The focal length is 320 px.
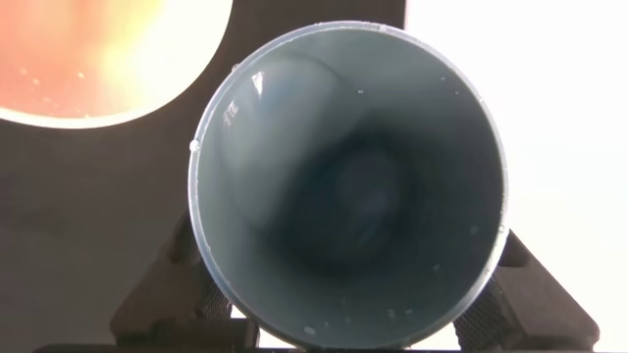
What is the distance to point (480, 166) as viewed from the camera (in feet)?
0.26

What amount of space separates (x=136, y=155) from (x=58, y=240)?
0.264 feet

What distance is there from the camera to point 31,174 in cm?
18.5

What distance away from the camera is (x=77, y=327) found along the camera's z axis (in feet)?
0.91

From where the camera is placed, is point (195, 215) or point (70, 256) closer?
point (195, 215)

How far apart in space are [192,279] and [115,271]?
251mm

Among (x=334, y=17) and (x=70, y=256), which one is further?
(x=334, y=17)

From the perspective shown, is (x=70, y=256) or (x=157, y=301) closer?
(x=157, y=301)

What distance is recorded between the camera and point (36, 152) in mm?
181

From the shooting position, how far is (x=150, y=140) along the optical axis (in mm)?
230

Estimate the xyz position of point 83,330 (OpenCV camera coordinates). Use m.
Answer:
(-0.204, 0.135, 0.283)

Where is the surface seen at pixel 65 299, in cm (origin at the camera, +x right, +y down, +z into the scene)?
(-20.0, 9.7, 25.5)

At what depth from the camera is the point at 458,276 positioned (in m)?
0.07

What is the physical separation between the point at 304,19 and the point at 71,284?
28.9 cm

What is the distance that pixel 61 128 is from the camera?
0.18m

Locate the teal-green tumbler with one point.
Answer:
(349, 186)

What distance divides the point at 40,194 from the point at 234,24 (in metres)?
0.17

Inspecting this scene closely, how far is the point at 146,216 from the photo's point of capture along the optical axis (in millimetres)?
267
